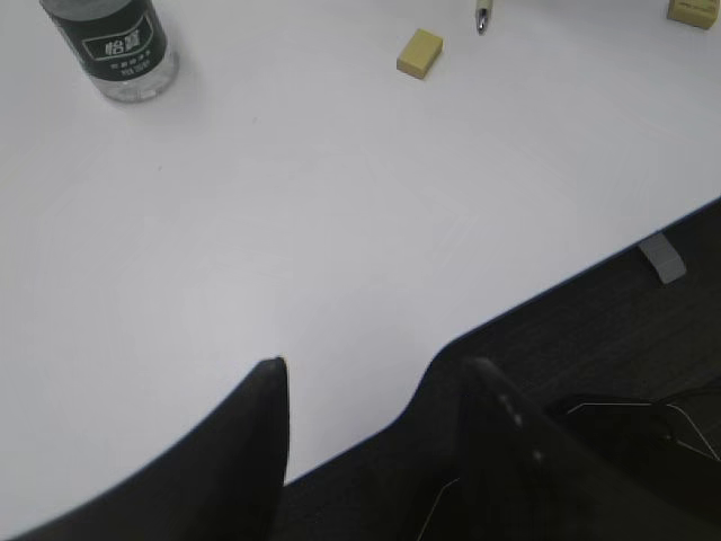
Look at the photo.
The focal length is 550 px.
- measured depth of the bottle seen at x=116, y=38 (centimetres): 32
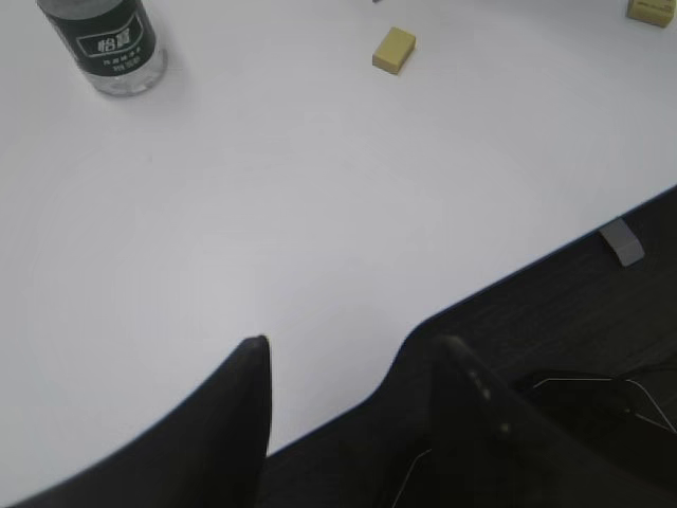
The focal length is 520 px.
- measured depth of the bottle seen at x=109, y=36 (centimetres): 32
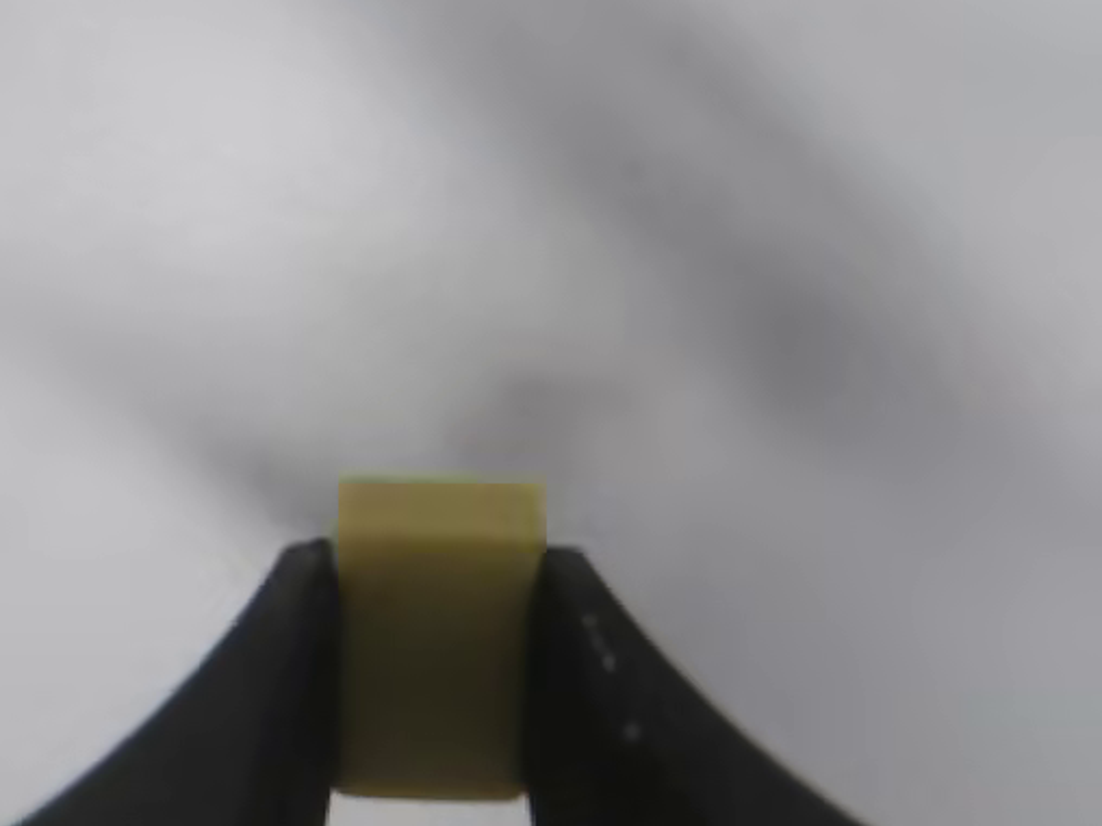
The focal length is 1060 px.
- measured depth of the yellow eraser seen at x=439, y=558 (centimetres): 10
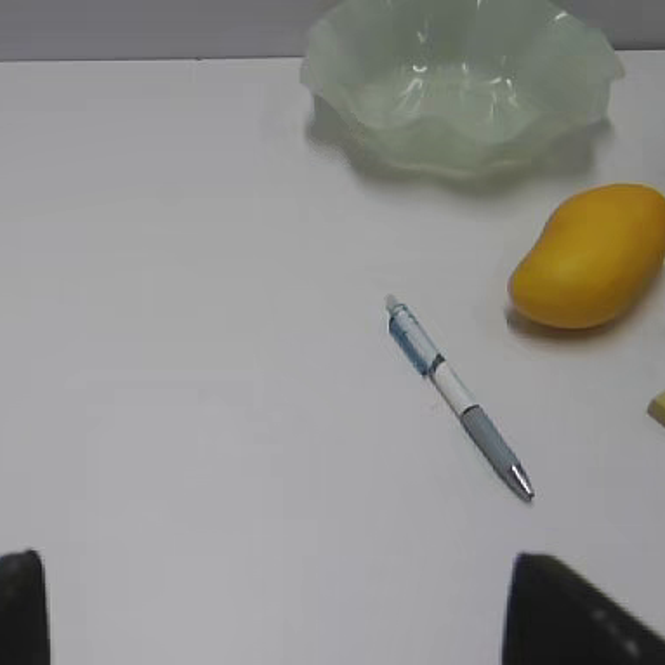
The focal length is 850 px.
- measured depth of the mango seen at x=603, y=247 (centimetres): 46
